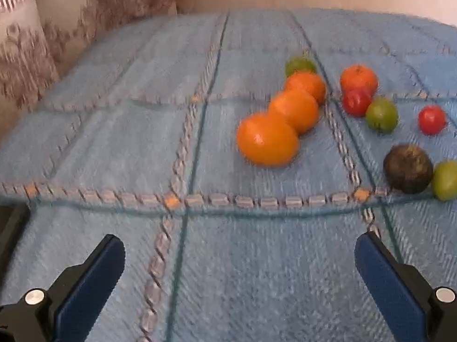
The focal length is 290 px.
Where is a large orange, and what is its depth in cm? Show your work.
Position in the image: (266, 140)
Edges: (236, 139), (298, 139)
Apparent span = 298 - 236 = 62 px
Real span ≈ 4.4 cm
Depth = focal length × real span / apparent span = 290 × 4.4 / 62 = 20.6 cm
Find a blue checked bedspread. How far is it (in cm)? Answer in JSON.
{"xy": [241, 328], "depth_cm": 12.1}
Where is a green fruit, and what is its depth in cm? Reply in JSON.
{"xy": [449, 175], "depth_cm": 15.8}
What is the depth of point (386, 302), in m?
0.076
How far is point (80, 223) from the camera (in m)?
0.169
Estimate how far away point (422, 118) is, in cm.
21.8
